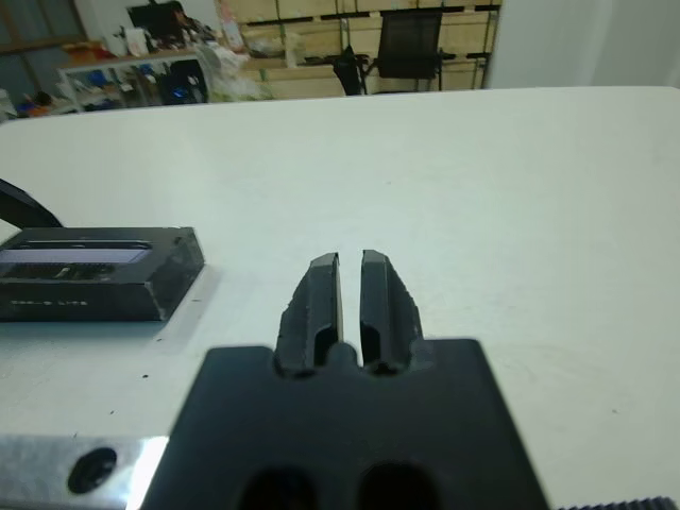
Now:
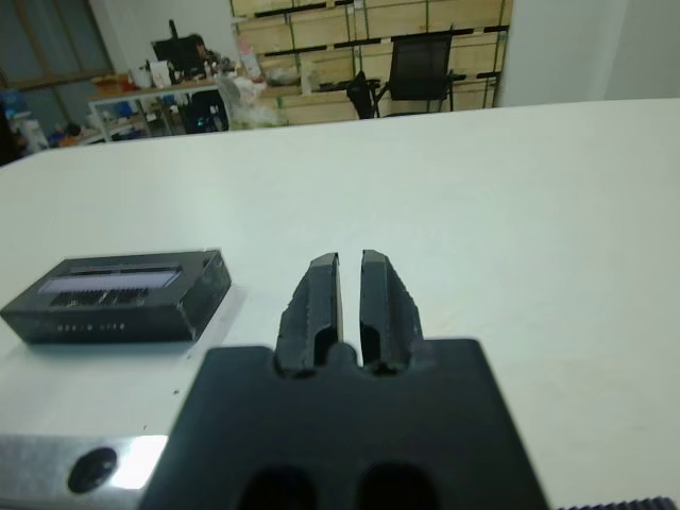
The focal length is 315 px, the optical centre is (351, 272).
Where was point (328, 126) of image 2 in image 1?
[313, 101]
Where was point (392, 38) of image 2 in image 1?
[381, 13]
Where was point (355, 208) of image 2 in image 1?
[339, 186]
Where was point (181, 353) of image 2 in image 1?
[149, 335]
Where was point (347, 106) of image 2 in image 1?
[334, 82]
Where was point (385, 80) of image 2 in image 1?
[373, 56]
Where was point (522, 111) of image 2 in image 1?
[511, 92]
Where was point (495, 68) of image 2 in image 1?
[485, 49]
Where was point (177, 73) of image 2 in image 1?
[155, 41]
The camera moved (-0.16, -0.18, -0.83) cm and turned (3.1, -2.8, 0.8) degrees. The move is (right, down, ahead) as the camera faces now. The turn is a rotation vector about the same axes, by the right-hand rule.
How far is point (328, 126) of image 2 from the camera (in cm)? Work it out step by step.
In image 1: (313, 101)
Lens distortion: small
Without the rotation = (313, 101) rotated by (-3.1, 2.8, -0.8) degrees = (327, 124)
Disparity in y = 124 - 126 = -2 px, too small to triangulate
Estimated depth ~ 61.8 cm
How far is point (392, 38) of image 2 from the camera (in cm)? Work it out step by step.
In image 1: (381, 13)
Lens distortion: small
Without the rotation = (381, 13) rotated by (-3.1, 2.8, -0.8) degrees = (392, 39)
Disparity in y = 39 - 38 = 1 px, too small to triangulate
Estimated depth ~ 254.9 cm
